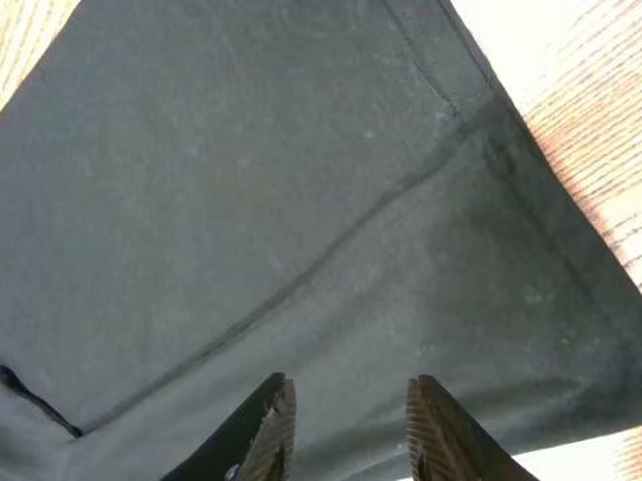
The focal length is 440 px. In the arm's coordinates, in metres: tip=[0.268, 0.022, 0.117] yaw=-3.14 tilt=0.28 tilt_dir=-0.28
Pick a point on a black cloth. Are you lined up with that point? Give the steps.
Black cloth: at (256, 199)
Where the gripper would land: (420, 223)
Error right in the image ~ -0.088 m
Error up in the image ~ 0.005 m
Image right, in the arm's axes = (cos(yaw), sin(yaw)) = (cos(-3.14), sin(-3.14)) = (-1.000, -0.002)
Image up, in the arm's axes = (-sin(yaw), cos(yaw)) = (0.002, -1.000)
Move = error right * image right + error up * image up = -0.088 * (-1.000, -0.002) + 0.005 * (0.002, -1.000) = (0.088, -0.005) m
New position = tip + move = (0.268, 0.022) + (0.088, -0.005) = (0.356, 0.017) m
Length of the move = sqrt(0.088**2 + (-0.005)**2) = 0.088 m
Lined up (within 0.02 m)? 0.088 >= 0.02, so no
